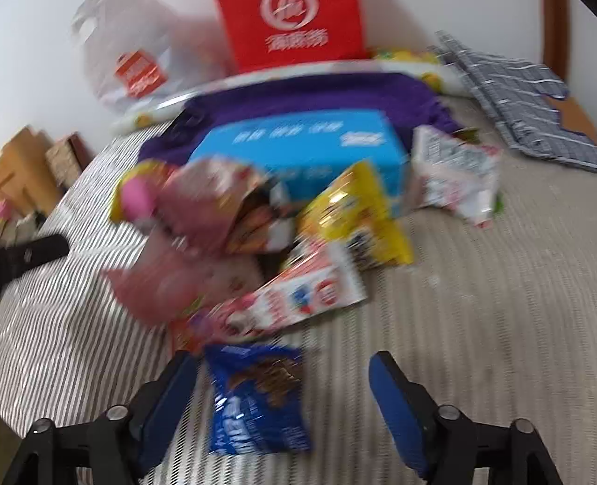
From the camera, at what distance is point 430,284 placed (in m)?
0.170

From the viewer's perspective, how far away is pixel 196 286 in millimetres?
149

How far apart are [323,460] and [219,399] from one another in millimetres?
61

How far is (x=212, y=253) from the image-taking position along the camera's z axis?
15.0 centimetres

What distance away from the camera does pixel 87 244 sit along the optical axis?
0.262m

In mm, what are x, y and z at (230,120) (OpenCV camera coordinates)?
(-95, -179, 383)

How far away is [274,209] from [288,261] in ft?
0.103

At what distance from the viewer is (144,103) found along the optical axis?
44.6 centimetres

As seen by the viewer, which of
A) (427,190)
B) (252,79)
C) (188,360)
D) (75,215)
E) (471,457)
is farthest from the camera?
(252,79)

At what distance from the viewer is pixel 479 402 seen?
115mm

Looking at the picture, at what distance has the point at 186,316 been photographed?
15.1 cm

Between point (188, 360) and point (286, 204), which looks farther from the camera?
point (286, 204)

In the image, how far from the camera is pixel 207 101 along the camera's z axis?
41.1 cm

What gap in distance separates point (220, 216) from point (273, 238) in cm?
3.2

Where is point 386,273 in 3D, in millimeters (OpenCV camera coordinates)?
(57, 19, 179)

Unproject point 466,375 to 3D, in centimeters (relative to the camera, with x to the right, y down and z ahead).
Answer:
(9.5, 7.0, 12.7)

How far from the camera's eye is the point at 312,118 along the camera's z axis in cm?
21.3

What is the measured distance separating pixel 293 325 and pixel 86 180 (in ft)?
1.480

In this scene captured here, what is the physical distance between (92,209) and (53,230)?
0.284 feet

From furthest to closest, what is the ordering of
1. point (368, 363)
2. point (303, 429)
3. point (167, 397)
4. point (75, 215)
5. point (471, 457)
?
point (75, 215) > point (368, 363) > point (303, 429) > point (167, 397) > point (471, 457)

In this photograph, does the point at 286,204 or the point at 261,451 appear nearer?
the point at 261,451

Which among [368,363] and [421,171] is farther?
[421,171]

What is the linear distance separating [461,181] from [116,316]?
0.938 ft
